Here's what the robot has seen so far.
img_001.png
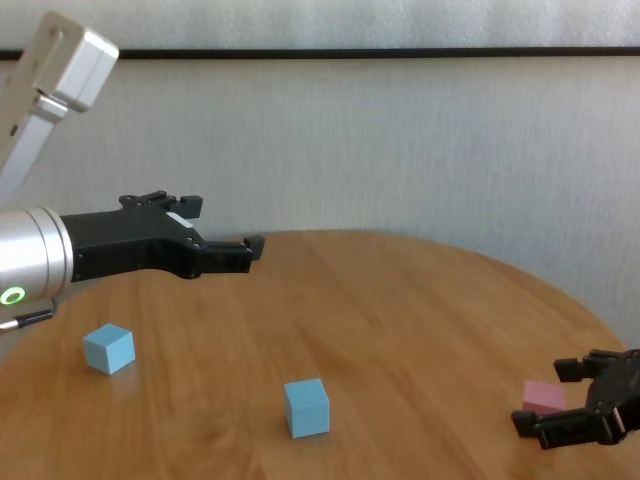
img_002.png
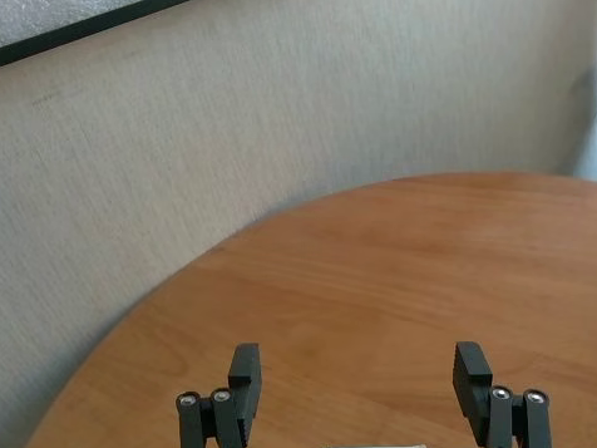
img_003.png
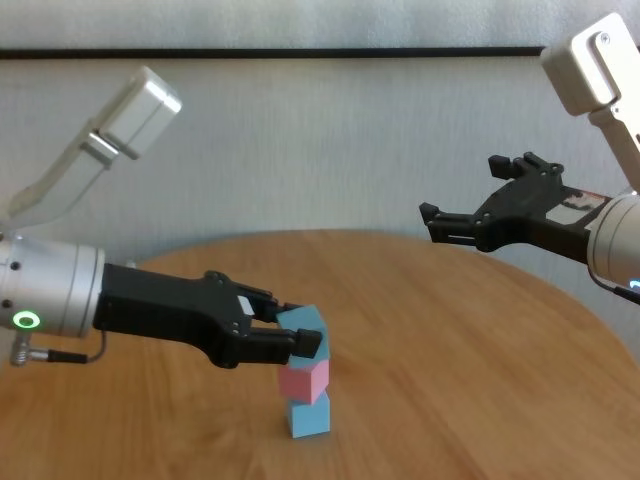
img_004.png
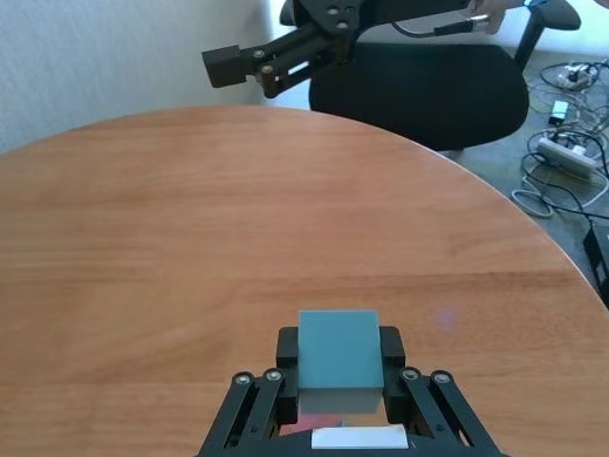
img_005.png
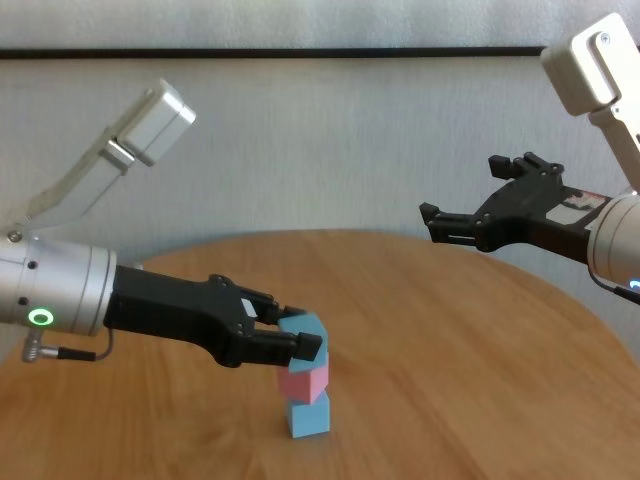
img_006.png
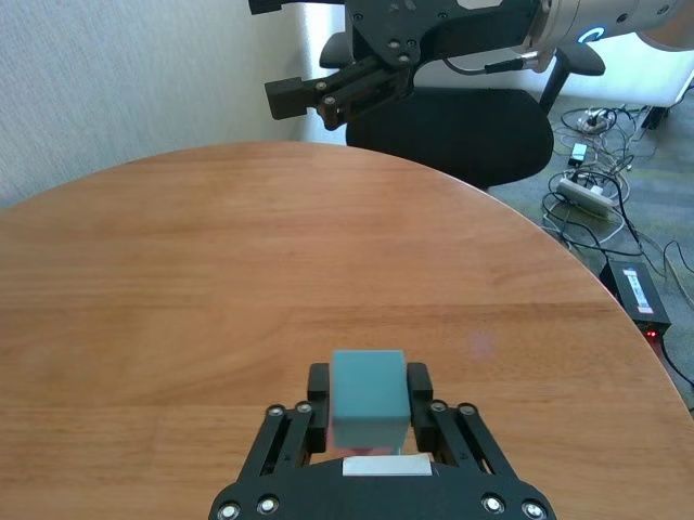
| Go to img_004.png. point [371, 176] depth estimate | 0.393 meters |
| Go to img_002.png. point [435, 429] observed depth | 0.300 meters |
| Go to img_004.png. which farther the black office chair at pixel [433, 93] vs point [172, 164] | The black office chair at pixel [433, 93] |
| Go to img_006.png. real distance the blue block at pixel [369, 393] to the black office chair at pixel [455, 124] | 1.010 meters |
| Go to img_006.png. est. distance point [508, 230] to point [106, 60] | 0.515 meters |
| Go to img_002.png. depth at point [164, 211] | 0.495 meters |
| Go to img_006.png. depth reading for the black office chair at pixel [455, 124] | 1.049 meters |
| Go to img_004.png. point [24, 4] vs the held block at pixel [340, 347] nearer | The held block at pixel [340, 347] |
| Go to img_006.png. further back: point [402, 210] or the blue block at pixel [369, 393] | Point [402, 210] |
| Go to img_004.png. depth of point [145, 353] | 0.287 meters |
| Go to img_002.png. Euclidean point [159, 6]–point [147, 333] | 0.281 meters |
